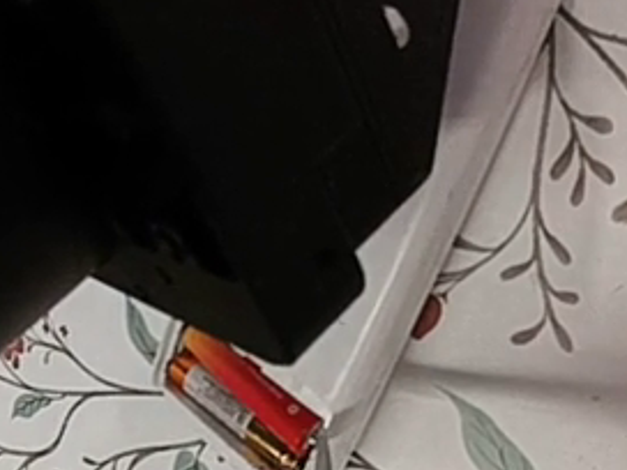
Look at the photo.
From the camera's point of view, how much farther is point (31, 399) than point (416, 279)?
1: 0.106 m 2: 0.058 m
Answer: 1
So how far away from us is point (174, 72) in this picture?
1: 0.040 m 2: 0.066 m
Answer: 2
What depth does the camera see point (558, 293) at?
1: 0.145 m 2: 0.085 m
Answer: 1
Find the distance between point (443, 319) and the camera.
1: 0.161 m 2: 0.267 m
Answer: 1
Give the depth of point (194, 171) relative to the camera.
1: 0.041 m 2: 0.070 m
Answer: 2
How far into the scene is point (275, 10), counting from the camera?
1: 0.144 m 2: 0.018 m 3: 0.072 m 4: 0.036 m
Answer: 3
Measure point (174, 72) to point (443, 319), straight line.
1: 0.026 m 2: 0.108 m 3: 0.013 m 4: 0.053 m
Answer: 2
